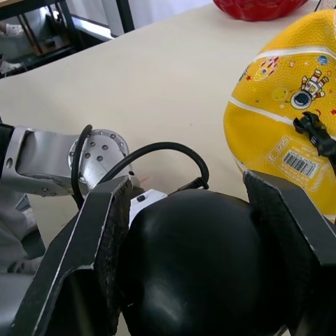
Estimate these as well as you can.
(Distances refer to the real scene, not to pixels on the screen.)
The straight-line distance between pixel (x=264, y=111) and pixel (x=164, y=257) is 0.228 m.
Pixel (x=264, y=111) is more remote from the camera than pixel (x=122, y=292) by 0.190 m.
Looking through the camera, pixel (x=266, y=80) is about 0.250 m away.
